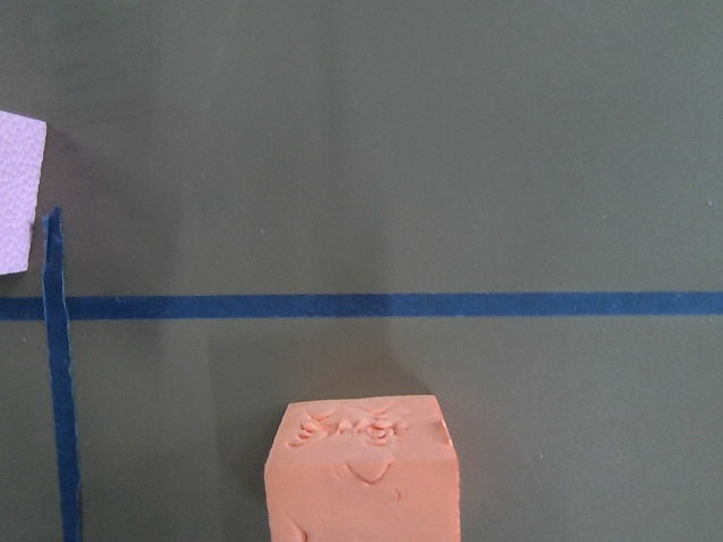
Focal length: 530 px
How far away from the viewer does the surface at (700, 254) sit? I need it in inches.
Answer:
8.3 inches
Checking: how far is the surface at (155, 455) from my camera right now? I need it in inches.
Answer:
8.7 inches
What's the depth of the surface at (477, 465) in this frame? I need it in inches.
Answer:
8.7 inches
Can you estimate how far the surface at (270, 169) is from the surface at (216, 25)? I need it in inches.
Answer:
2.3 inches
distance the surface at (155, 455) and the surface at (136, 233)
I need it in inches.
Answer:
3.7 inches
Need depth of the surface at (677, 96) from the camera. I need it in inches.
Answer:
8.0 inches
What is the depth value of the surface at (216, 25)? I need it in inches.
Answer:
7.9 inches
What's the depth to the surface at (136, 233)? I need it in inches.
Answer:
8.3 inches
